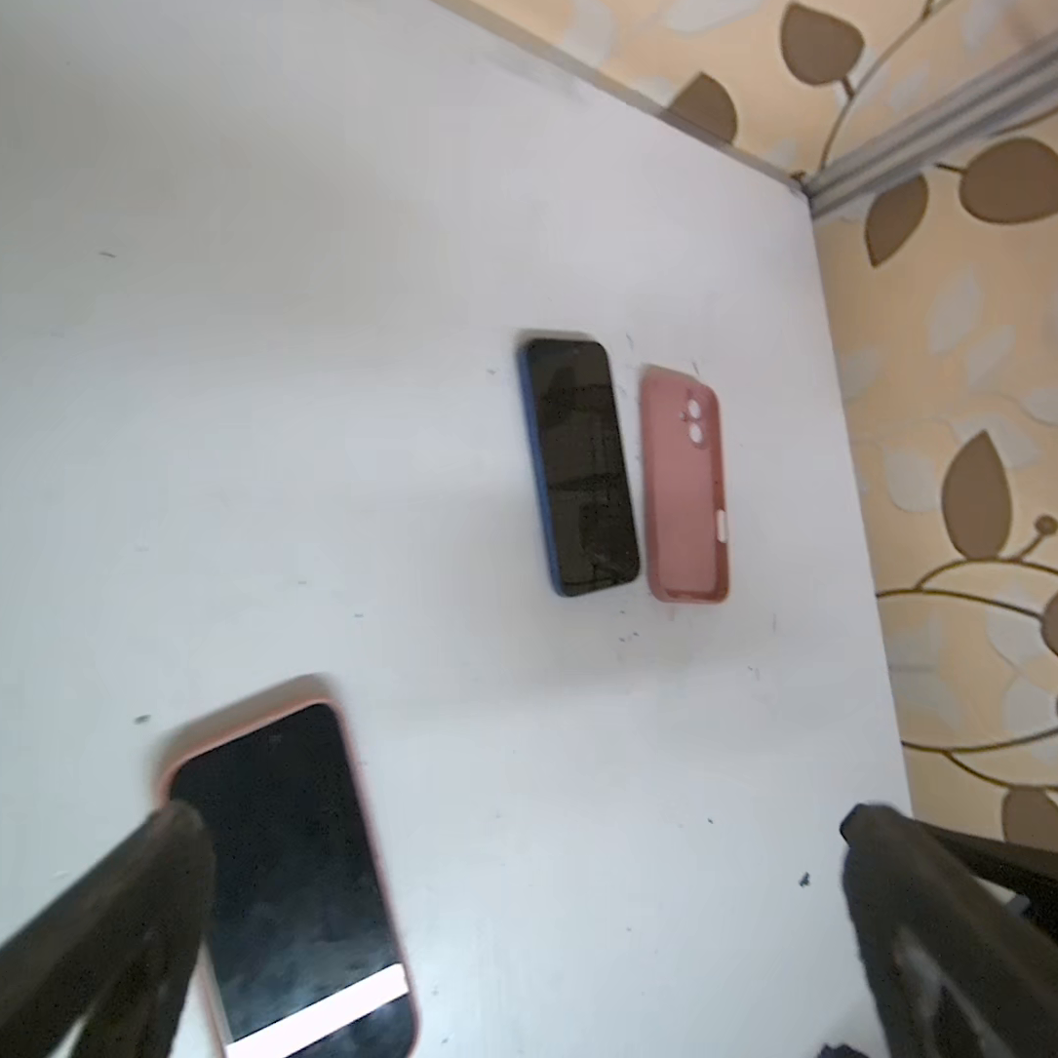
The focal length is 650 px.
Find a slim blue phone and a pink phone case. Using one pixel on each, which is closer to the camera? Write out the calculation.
Slim blue phone: at (587, 515), depth: about 39.7 cm
Pink phone case: at (685, 494), depth: about 46.1 cm
Compare the depths: 39.7 < 46.1
Answer: slim blue phone
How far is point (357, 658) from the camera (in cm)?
30.2
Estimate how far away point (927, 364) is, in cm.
64.4
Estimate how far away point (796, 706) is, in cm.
50.2
